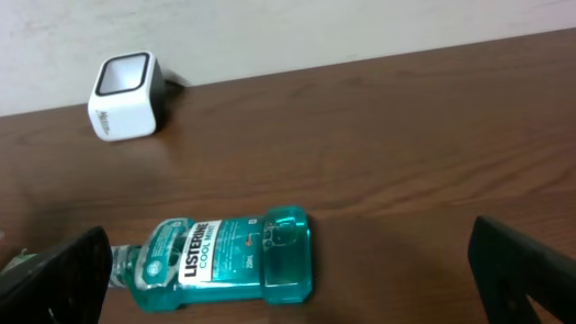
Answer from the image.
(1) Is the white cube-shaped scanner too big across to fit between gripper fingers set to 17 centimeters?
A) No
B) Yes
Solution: A
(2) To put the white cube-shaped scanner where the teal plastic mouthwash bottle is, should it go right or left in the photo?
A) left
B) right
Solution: B
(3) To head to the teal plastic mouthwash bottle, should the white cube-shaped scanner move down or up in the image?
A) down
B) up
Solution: A
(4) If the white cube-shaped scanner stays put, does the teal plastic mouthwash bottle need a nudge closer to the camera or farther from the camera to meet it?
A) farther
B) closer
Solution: A
